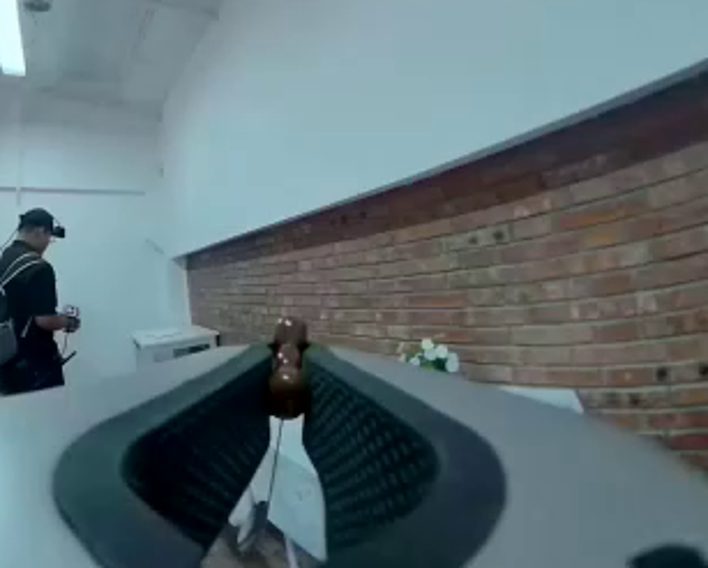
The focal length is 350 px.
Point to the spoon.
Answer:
(289, 370)

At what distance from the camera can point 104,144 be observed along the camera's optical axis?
270.3 cm

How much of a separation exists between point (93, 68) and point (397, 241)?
304.0 centimetres

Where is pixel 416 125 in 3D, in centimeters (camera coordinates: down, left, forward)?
(-46.0, -20.0, 97.3)

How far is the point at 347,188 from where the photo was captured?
4.038ft

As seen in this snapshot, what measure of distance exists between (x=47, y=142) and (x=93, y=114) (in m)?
0.558

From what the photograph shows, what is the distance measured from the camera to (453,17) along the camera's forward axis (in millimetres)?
792

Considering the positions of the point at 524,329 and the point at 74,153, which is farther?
the point at 74,153

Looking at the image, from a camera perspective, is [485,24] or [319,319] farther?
[319,319]

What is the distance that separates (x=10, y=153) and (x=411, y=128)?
3569 mm

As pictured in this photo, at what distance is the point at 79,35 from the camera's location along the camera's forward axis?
1656 millimetres

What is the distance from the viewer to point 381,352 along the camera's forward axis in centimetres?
143.4

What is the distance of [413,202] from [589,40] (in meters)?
0.725

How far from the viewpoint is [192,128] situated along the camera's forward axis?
2.348 meters

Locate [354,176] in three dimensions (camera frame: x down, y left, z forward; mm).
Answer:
(-374, -7, 1194)

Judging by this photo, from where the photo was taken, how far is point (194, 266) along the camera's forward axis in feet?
9.782

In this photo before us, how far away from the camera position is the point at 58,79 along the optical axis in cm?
209.0

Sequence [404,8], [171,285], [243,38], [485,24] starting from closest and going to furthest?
[485,24] < [404,8] < [243,38] < [171,285]
